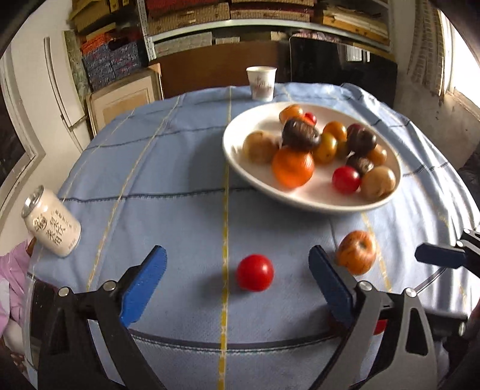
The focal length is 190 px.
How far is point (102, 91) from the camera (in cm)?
93.2
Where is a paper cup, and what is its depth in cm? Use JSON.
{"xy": [261, 82], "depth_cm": 37.1}
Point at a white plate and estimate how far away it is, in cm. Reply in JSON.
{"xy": [240, 156], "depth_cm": 23.2}
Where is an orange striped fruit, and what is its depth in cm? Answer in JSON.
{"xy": [356, 252], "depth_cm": 12.3}
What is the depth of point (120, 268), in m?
0.157
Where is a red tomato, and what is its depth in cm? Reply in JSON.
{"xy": [255, 272], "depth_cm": 12.6}
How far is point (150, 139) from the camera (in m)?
0.332
